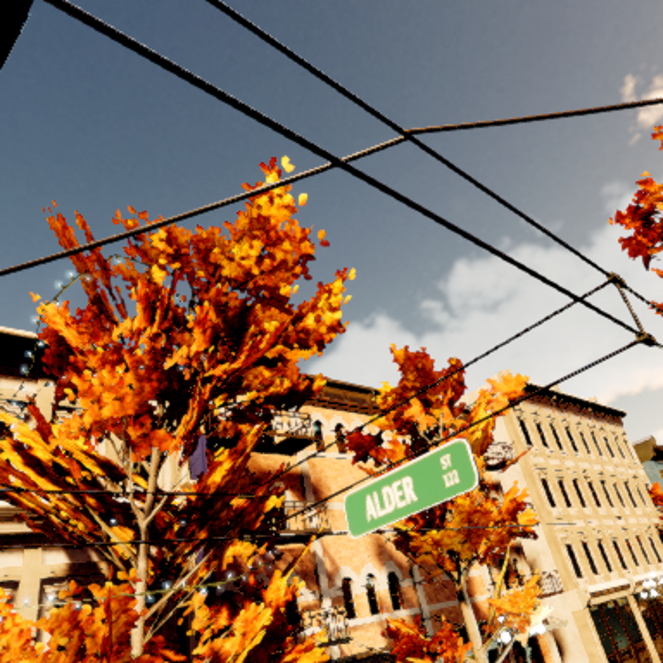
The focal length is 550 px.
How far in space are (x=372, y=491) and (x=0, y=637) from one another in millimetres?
6177

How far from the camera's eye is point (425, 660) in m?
12.5

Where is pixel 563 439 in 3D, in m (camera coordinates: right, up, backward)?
(12.54, -5.80, -28.82)

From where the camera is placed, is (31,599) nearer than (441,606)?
Yes

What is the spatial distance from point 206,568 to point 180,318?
4.07m

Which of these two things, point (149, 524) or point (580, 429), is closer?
point (149, 524)

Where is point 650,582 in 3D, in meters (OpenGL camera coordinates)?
(12.22, -9.59, -20.27)

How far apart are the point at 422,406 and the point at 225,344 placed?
25.2 ft

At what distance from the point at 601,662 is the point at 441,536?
45.4 feet

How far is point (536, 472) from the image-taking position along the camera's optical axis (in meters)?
24.8

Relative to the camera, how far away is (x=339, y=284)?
10.0 meters

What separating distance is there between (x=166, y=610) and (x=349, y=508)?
881 centimetres

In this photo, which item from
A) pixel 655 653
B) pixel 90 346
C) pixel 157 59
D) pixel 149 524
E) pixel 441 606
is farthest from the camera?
pixel 655 653

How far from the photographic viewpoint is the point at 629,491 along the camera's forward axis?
31482mm

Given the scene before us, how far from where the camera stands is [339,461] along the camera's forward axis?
1853 cm

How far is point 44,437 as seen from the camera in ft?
33.4

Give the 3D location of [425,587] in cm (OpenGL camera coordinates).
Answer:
(320, -854, -1819)

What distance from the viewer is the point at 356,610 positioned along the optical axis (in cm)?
1612

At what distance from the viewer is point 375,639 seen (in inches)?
625

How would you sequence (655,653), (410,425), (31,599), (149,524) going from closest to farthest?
(149,524) → (31,599) → (410,425) → (655,653)

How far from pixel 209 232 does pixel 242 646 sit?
6293mm

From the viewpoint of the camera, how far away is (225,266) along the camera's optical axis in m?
8.93

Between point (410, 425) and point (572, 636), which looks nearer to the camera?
point (410, 425)
